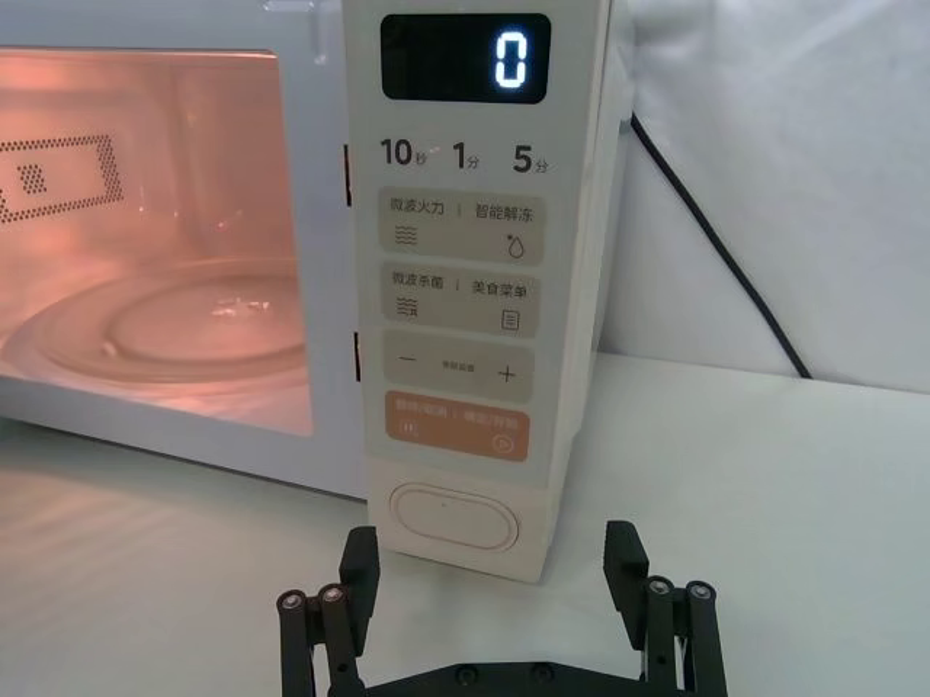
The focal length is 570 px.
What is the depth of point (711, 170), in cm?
42.5
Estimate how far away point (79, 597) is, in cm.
25.3
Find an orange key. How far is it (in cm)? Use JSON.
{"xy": [458, 424], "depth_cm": 22.5}
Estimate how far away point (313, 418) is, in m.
0.251
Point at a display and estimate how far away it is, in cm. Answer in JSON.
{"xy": [465, 60], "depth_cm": 17.2}
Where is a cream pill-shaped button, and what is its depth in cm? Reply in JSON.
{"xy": [454, 520], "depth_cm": 24.7}
